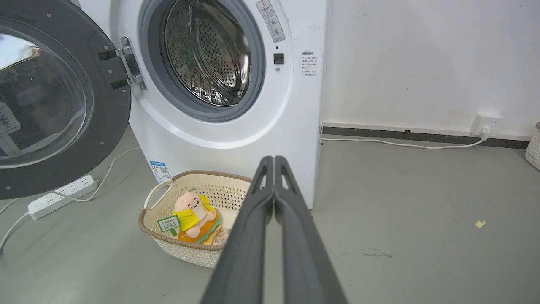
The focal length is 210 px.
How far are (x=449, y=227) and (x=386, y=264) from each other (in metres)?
0.254

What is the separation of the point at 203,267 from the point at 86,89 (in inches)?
21.33

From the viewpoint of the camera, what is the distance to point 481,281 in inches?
18.59

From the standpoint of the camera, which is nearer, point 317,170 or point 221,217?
point 317,170

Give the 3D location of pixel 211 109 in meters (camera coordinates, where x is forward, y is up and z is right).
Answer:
(0.607, 0.119, -0.166)

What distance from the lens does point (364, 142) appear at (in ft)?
3.372

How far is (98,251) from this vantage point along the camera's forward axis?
0.628m

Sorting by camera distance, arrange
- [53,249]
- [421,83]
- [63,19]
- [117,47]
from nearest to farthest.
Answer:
1. [63,19]
2. [117,47]
3. [53,249]
4. [421,83]

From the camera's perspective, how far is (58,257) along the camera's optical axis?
0.619m

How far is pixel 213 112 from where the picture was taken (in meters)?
0.600

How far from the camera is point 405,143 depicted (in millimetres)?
972

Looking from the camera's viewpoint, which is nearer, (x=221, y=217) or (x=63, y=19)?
(x=63, y=19)

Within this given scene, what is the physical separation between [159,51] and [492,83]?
121.0 centimetres

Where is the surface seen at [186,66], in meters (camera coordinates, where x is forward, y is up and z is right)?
(0.671, 0.272, -0.267)

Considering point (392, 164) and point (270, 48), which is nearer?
point (270, 48)

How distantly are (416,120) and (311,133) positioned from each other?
728mm

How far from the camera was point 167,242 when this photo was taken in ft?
1.628

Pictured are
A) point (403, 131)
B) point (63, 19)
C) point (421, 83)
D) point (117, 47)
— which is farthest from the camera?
point (403, 131)

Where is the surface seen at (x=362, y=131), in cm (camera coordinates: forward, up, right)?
(103.9, 8.9, 47.1)

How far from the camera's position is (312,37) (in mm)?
395

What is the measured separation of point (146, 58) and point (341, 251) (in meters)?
0.752

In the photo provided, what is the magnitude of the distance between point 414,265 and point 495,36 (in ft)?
2.815

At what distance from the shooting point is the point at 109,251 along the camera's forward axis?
2.057ft
